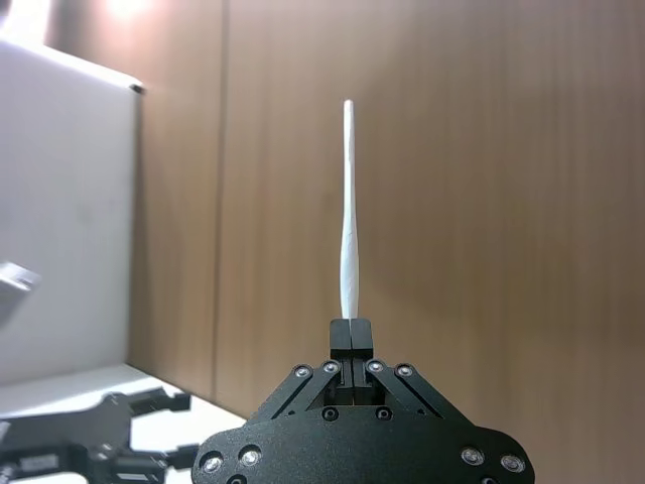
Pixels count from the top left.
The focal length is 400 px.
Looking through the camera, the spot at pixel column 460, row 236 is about 41.0 cm away.
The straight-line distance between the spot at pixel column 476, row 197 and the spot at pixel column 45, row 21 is 104.9 cm.
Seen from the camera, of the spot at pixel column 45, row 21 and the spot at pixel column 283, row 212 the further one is the spot at pixel column 45, row 21.
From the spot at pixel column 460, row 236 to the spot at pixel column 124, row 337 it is 76.2 cm.
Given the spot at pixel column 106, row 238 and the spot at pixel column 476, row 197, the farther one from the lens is the spot at pixel column 106, row 238.
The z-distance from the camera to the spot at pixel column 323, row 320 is 52.9 cm.
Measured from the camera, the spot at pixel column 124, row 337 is 85.9 cm away.
